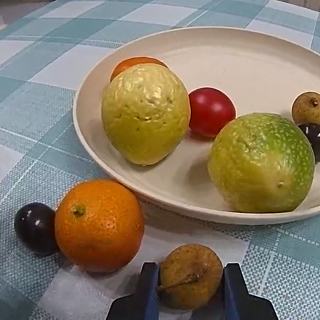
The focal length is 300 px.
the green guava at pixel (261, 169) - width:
5.0 cm
